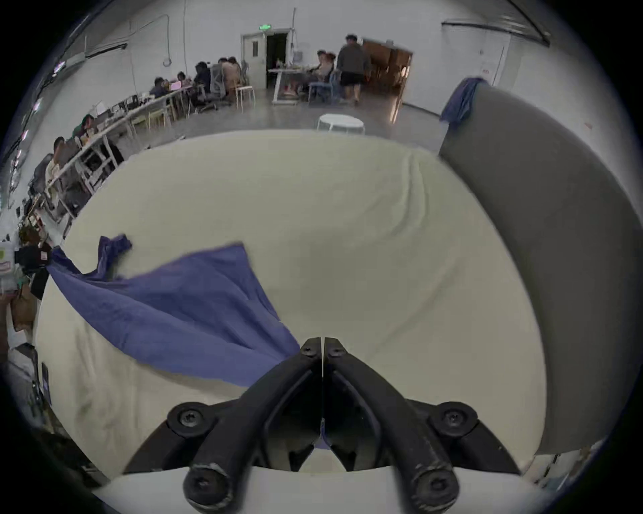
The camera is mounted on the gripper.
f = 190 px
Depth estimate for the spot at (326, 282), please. 346mm
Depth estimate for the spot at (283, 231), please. 408mm
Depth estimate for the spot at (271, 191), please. 486mm
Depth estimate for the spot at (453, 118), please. 591mm
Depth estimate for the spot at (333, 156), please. 633mm
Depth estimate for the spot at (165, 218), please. 406mm
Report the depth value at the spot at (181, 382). 213mm
